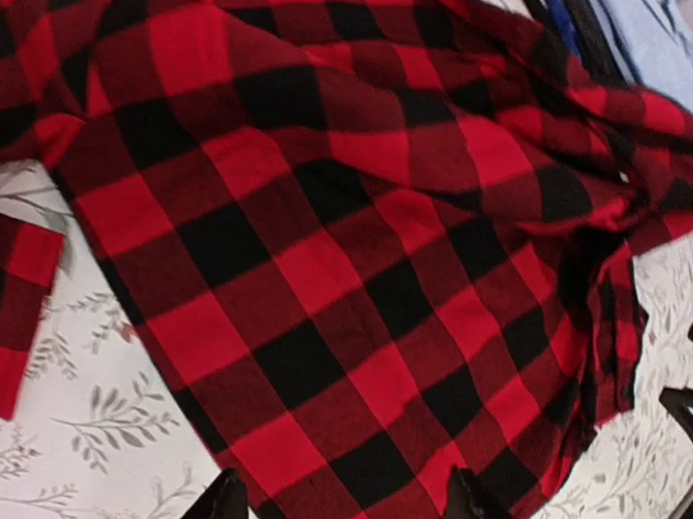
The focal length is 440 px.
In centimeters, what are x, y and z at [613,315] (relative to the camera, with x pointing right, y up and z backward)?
(24.3, -5.0, -34.3)

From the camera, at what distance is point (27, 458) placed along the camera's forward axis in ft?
0.556

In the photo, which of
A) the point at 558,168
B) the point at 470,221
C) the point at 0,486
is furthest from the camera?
the point at 470,221

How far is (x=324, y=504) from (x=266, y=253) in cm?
15.1

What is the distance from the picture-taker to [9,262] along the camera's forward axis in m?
0.170

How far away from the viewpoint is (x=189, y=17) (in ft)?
0.578

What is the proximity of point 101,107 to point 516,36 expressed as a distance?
11.51 inches

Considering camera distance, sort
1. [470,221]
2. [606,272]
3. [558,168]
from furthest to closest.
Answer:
[606,272]
[470,221]
[558,168]

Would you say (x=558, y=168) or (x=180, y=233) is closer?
(x=180, y=233)

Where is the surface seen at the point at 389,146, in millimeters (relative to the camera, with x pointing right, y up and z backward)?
(22, 57, -214)

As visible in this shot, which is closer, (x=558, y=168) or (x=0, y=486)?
(x=0, y=486)

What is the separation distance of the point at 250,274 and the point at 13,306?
0.130 metres

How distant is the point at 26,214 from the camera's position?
0.625 feet

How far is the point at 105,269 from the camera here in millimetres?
204

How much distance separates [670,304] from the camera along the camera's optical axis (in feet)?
1.387

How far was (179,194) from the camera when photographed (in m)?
0.225

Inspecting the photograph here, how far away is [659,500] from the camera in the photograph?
374mm

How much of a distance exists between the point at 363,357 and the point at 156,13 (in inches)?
8.60

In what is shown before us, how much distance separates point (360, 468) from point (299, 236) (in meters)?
0.142

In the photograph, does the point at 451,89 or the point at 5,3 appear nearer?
the point at 5,3

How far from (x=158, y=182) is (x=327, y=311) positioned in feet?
0.392

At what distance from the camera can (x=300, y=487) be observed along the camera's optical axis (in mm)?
224

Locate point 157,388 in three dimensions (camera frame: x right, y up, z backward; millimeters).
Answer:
(-99, -67, -206)
